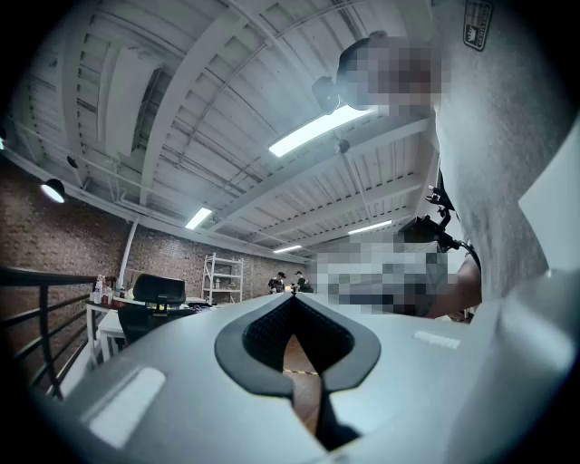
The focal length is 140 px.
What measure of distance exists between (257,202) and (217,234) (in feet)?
6.763

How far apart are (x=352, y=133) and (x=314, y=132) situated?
84.3 cm

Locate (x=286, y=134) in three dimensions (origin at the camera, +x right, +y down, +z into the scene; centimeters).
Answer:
(-4.5, -88.6, 113.7)

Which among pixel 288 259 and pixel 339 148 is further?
pixel 288 259

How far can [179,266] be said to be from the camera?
3.048 metres

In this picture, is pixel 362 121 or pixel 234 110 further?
pixel 362 121

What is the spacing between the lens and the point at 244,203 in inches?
107.41

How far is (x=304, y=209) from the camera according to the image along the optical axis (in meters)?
3.621

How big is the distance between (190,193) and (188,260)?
195.4 centimetres

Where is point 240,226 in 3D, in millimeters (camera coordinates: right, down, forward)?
(-1376, -71, 3557)

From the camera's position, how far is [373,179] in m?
2.573

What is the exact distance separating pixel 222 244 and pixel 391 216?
221.75 inches

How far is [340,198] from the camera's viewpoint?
124.33 inches

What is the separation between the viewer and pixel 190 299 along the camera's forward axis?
2.748 m

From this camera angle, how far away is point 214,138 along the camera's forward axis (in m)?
1.592

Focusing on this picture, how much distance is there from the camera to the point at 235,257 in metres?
4.675

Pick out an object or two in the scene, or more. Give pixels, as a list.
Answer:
- chair (151, 297)

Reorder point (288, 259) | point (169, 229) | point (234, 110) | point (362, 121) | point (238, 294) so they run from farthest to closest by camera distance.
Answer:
point (288, 259) > point (238, 294) > point (169, 229) > point (362, 121) > point (234, 110)
